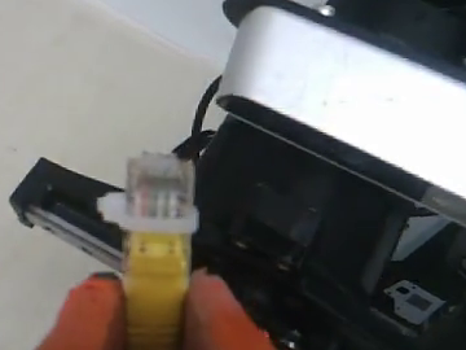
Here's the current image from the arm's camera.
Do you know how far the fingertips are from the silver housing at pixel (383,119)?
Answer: 94 millimetres
